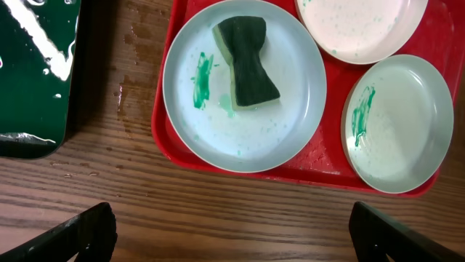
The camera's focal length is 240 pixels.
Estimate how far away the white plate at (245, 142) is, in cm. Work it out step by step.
Actual size ~ 18.2 cm
Edge pixels: (163, 86), (325, 86)
Apparent size = 325 - 163 = 162 px
Depth = focal length * actual size / apparent size = 240 * 18.2 / 162 = 27.0 cm
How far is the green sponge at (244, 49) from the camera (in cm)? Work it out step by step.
Actual size ~ 8.8 cm
Edge pixels: (236, 17), (259, 105)
Apparent size = sqrt((259 - 236)**2 + (105 - 17)**2) = 91 px
Depth = focal length * actual size / apparent size = 240 * 8.8 / 91 = 23.2 cm
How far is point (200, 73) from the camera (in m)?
0.25
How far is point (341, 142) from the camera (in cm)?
31.2
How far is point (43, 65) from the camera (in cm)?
21.8
